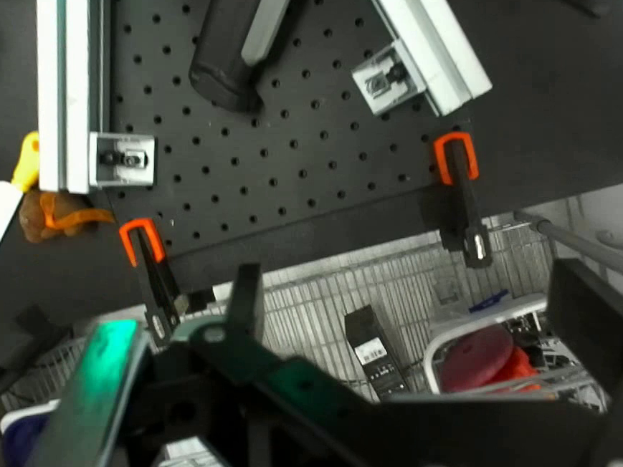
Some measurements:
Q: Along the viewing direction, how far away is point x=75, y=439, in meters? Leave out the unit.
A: 0.087
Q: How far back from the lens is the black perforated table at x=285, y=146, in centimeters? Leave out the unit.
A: 43.1
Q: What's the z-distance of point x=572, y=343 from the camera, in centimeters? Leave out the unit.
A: 14.9
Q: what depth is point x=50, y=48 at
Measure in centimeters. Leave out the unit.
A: 40.2
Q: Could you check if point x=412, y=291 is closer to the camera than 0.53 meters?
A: no
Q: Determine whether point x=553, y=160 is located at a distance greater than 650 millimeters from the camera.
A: no
